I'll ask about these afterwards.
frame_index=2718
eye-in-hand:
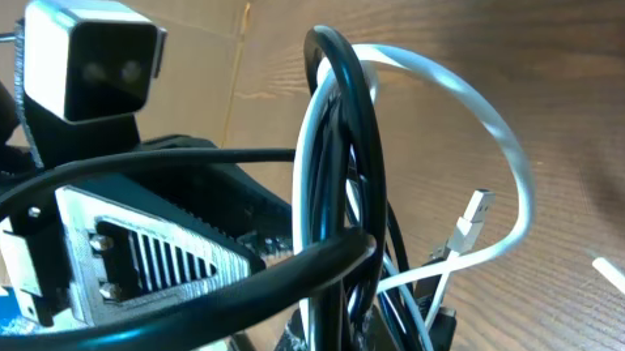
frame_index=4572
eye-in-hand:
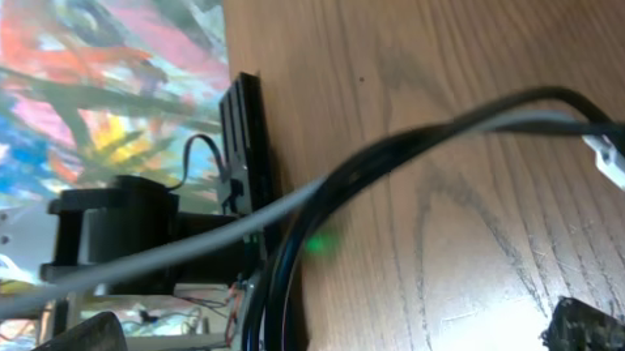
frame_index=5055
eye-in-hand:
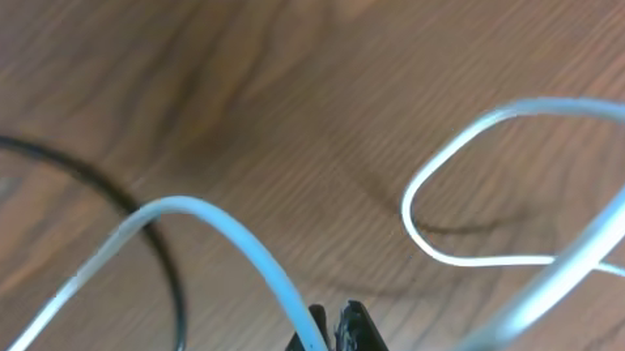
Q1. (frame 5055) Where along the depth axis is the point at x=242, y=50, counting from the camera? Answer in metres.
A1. 0.230

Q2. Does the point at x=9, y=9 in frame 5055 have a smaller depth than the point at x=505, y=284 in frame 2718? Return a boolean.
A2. True

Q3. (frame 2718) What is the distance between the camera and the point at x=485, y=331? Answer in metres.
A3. 0.268

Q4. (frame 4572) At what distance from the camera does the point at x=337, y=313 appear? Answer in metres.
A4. 0.313

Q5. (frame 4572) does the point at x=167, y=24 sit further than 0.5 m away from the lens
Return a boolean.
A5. True

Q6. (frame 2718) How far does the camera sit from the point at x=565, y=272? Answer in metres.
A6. 0.227

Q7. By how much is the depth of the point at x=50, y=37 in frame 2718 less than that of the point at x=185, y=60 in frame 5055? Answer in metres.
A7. 0.073

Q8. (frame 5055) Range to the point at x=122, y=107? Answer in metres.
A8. 0.220

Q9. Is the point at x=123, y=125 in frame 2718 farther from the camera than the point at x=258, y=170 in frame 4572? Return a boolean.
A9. False

